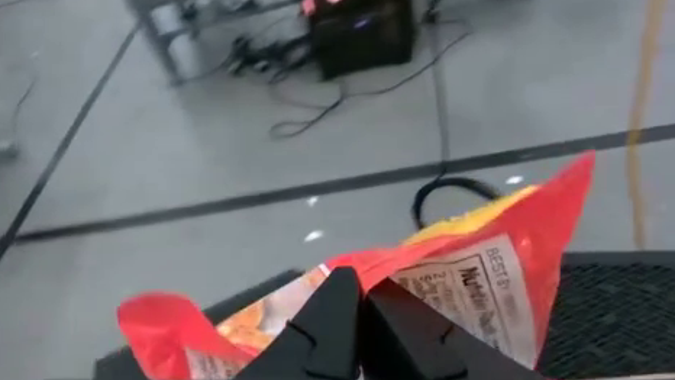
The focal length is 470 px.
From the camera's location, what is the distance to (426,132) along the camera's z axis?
6.439 feet

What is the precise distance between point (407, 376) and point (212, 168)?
2.10m

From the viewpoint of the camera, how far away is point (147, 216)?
1933 millimetres

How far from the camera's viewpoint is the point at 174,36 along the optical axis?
2.57 meters

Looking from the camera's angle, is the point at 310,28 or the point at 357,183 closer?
the point at 357,183

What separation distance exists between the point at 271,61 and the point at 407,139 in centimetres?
103.8

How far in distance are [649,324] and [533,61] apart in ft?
5.62

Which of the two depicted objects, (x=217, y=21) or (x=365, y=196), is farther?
(x=217, y=21)

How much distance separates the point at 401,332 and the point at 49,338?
1.90m

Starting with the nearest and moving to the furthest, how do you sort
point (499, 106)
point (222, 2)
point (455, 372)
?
point (455, 372) < point (499, 106) < point (222, 2)

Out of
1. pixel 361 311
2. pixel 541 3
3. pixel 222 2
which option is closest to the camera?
pixel 361 311

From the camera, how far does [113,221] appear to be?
6.423 feet

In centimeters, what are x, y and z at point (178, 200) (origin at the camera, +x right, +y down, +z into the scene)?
(-68.4, 4.7, 197.2)

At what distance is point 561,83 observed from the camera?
6.580 feet

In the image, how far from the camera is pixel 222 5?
273.0 centimetres

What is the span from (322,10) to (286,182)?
35.05 inches

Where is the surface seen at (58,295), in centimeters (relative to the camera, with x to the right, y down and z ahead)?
(-107.8, 40.5, 172.0)

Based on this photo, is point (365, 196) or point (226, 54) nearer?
point (365, 196)

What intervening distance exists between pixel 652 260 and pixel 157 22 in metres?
2.62

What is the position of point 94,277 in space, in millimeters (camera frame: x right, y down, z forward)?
(-947, 341, 1750)

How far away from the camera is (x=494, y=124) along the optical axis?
1.91m

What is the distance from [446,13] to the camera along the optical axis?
2613 mm

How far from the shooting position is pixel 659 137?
168.5 centimetres
